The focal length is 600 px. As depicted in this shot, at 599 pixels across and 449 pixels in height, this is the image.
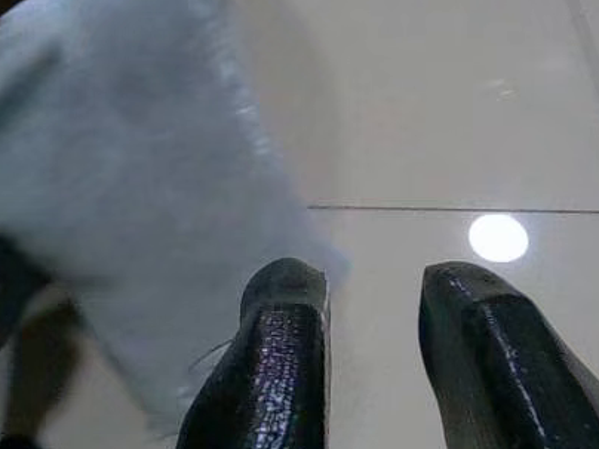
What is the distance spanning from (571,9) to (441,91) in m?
0.257

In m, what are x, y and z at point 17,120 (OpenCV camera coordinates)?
(-0.147, -0.054, 0.325)

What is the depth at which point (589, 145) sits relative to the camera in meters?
0.765

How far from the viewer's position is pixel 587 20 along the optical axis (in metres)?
0.856

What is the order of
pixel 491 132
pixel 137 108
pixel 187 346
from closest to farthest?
pixel 137 108 → pixel 187 346 → pixel 491 132

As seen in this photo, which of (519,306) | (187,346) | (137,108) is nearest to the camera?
(519,306)

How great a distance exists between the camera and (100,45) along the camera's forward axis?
1.085 ft

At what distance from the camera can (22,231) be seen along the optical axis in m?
0.357

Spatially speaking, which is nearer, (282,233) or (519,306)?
(519,306)

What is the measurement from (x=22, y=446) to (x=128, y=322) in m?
0.238

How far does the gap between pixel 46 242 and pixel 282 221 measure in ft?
0.544

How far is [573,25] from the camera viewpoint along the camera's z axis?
2.786ft

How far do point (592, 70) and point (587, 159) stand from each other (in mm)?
145

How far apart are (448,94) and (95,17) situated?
0.560 meters

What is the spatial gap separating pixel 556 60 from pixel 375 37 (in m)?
0.252

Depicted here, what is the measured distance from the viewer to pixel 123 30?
0.337 m

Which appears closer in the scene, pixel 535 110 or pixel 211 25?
pixel 211 25

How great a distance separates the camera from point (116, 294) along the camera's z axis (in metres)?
0.405

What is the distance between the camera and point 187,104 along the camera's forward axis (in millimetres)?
371

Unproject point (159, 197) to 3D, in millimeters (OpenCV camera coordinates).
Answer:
(-86, -16, 379)

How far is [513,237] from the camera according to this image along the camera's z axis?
0.701m

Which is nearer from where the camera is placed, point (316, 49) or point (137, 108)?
point (137, 108)

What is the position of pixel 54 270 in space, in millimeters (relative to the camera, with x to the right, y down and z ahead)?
(-152, 29, 383)
